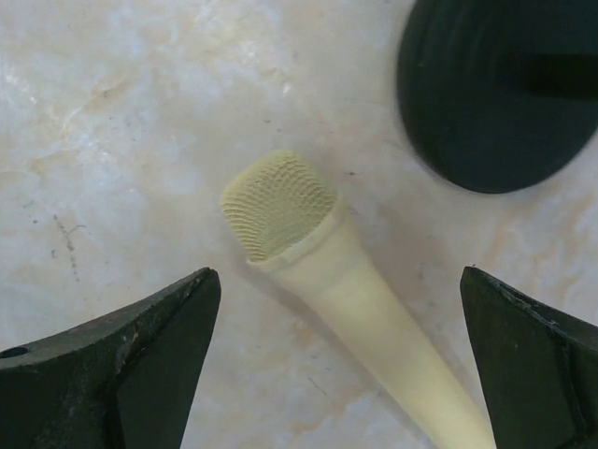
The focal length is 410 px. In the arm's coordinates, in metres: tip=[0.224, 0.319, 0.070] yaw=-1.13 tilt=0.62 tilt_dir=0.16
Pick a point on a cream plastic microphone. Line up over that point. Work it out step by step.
Cream plastic microphone: at (285, 210)
Where the gripper would land: (333, 268)
Error right in the picture: about -0.018 m
Error up in the picture: about 0.025 m
Picture right, in the arm's axes = (cos(yaw), sin(yaw)) = (cos(-1.13), sin(-1.13)) = (0.427, -0.904)
Picture up, in the arm's axes = (-sin(yaw), cos(yaw)) = (0.904, 0.427)
Move = error right * picture right + error up * picture up = -0.018 * (0.427, -0.904) + 0.025 * (0.904, 0.427) = (0.015, 0.027) m
Target = tip + move = (0.224, 0.319) + (0.015, 0.027) = (0.239, 0.346) m
Distance to move = sqrt(0.015^2 + 0.027^2) = 0.031 m
Lined up to begin with (within 0.02 m)? 0.031 >= 0.02, so no
